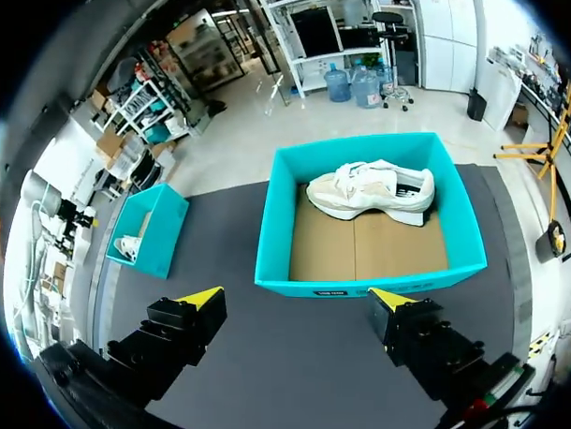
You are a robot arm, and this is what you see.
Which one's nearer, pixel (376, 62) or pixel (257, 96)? pixel (376, 62)
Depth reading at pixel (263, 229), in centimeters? 33.7
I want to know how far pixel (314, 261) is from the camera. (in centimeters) 41.6
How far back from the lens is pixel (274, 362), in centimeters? 33.3
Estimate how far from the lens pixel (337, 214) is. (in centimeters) 42.6
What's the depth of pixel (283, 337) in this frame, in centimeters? 35.7
